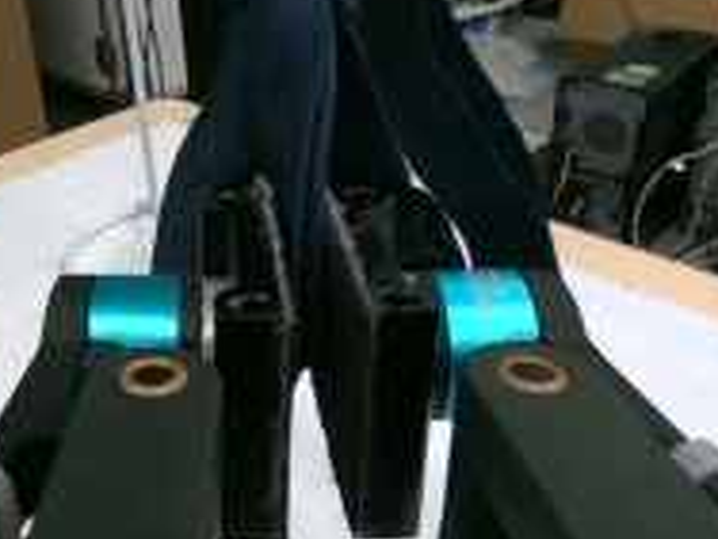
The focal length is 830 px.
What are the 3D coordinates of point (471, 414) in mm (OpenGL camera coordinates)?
(9, -12, -74)

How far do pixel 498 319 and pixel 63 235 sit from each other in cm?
47.4

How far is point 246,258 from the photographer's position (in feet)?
0.31

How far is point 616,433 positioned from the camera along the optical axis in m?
0.07

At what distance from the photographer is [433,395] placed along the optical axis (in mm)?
88

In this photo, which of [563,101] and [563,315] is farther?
[563,101]

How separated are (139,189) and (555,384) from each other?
53.2cm

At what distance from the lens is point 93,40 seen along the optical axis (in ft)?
7.79

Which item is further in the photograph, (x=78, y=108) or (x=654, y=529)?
(x=78, y=108)

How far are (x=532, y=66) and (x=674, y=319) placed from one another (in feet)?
8.20

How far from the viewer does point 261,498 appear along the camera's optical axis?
0.09m

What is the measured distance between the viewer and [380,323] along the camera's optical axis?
0.271ft

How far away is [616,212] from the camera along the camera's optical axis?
66.57 inches

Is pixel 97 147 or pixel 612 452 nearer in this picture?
pixel 612 452

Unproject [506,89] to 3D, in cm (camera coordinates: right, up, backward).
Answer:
(43.3, 55.2, -262.8)

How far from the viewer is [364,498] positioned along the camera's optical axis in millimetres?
91

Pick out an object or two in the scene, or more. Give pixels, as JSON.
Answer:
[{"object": "bow tie", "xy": [292, 5]}]
